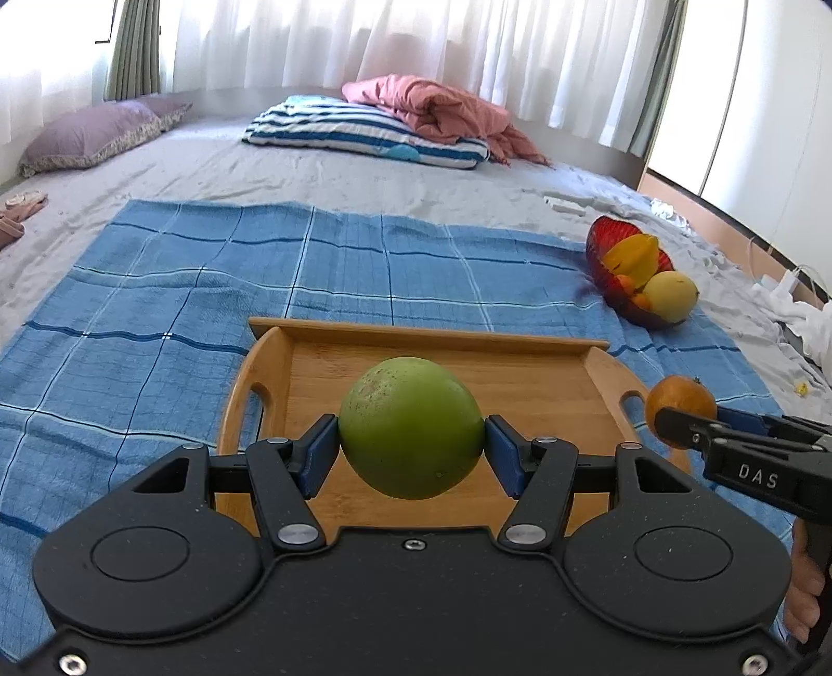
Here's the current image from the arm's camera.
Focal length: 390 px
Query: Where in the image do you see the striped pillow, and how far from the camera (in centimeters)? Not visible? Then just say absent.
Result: (364, 130), 96 centimetres
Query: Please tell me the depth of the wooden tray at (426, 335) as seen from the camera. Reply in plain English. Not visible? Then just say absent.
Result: Depth: 36 centimetres.
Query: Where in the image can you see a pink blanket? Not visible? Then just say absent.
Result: (442, 109)
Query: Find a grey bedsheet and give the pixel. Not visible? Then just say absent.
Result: (364, 177)
